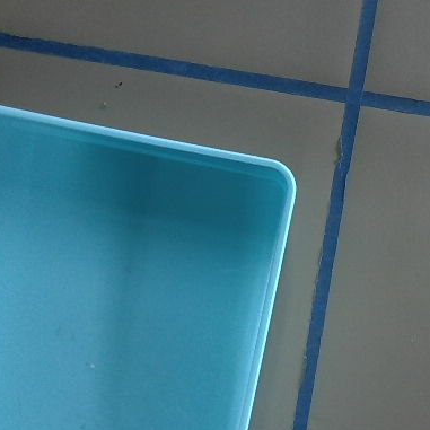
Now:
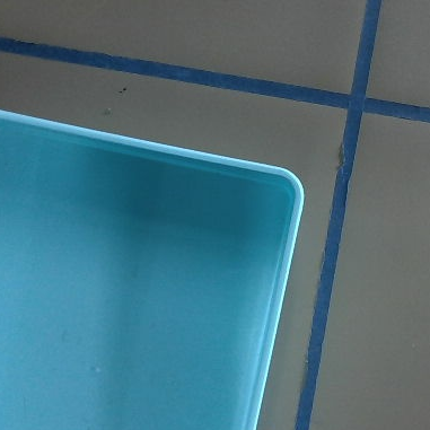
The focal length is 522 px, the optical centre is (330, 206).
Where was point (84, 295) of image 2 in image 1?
[80, 291]
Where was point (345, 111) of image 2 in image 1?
[343, 104]
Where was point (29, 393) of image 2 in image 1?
[26, 389]
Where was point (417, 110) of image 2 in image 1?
[415, 103]
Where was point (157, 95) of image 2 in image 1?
[153, 89]
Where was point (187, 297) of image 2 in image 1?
[185, 293]
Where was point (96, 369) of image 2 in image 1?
[93, 365]
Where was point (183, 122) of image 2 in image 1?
[179, 116]
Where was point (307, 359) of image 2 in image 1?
[305, 355]
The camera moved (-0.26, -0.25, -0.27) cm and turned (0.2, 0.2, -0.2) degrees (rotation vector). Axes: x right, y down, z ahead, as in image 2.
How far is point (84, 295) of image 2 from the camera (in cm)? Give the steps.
Match in image 1: (80, 291)
Lens distortion: small
Corrected for the turn = (80, 291) rotated by (-0.2, -0.2, 0.2) degrees = (77, 292)
Parallax in x = 77 - 84 = -7 px, too small to triangulate
Depth by eye: about 36.4 cm
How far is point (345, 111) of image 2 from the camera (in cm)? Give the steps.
Match in image 1: (343, 104)
Lens distortion: small
Corrected for the turn = (343, 104) rotated by (-0.2, -0.2, 0.2) degrees = (342, 106)
Parallax in y = 106 - 111 = -5 px, too small to triangulate
Depth by eye: about 36.3 cm
